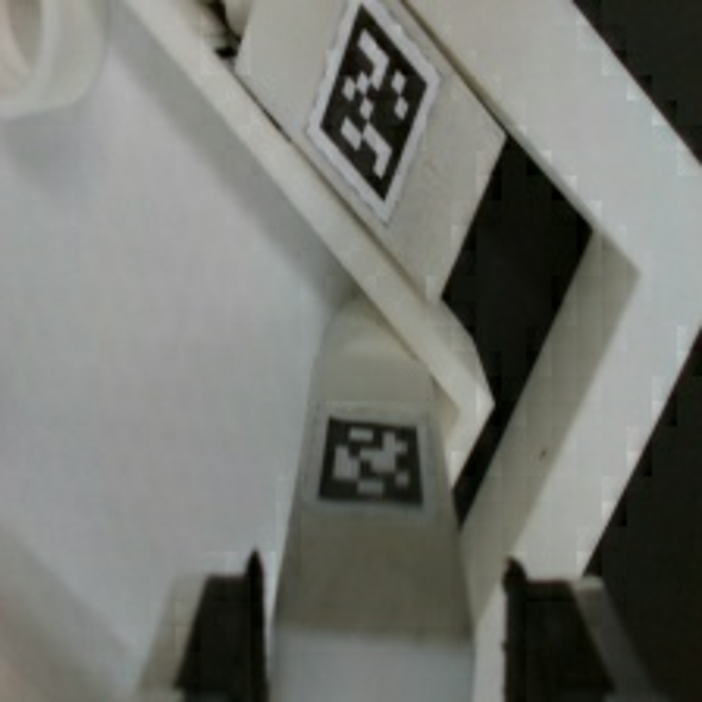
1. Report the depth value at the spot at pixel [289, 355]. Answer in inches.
Roughly 6.6in
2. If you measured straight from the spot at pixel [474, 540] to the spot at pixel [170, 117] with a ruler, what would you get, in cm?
Roughly 12.6cm
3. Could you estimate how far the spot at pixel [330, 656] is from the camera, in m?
Roughly 0.073m
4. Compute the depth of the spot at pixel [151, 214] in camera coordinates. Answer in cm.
Roughly 16.0cm
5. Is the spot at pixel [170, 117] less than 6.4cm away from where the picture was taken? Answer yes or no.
No
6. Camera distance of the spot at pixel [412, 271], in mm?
Roughly 135mm
